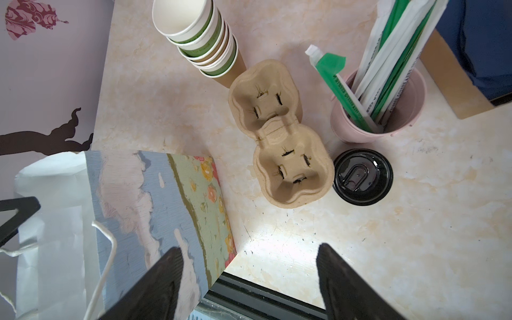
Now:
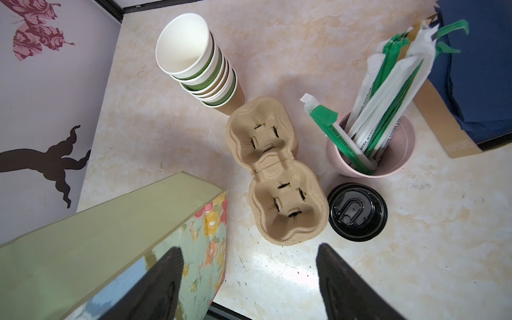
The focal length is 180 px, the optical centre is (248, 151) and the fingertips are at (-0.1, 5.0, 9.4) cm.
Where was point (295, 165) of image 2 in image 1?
[299, 129]
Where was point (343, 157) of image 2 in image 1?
[349, 118]
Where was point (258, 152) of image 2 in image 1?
[261, 121]
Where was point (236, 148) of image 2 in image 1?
[239, 115]
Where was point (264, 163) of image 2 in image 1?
[268, 129]
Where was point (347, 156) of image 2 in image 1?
[352, 117]
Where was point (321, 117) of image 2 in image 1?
[328, 66]
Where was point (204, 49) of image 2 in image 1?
[203, 6]
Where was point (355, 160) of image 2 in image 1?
[361, 123]
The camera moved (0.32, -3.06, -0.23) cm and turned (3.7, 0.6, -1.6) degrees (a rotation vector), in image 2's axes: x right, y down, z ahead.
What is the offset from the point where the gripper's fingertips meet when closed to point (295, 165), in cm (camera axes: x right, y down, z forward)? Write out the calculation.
Same point in image 1: (299, 129)
Lens distortion: small, but non-square pixels can throw off triangulation
Depth by eye ~ 26.2 cm
Right of the camera = (x - centre x) * depth / focal length = (295 - 248) * 26.2 / 180 = 6.8 cm
Down from the camera = (y - centre y) * depth / focal length = (165 - 151) * 26.2 / 180 = 2.0 cm
From the fingertips = (right, down, depth) - fingertips = (6.8, 2.0, 26.2) - (-0.1, 5.0, 9.4) = (6.9, -3.0, 16.8) cm
Would the fingertips close on that exact spot? no
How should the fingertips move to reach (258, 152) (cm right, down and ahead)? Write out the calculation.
Same point in image 1: (261, 121)
Lens distortion: small, but non-square pixels can throw off triangulation
Depth by eye ~ 32.3 cm
Right of the camera = (x - centre x) * depth / focal length = (258 - 248) * 32.3 / 180 = 1.8 cm
Down from the camera = (y - centre y) * depth / focal length = (152 - 151) * 32.3 / 180 = 0.2 cm
From the fingertips = (right, down, depth) - fingertips = (1.8, 0.2, 32.3) - (-0.1, 5.0, 9.4) = (1.9, -4.8, 22.9) cm
Would the fingertips close on that exact spot? no
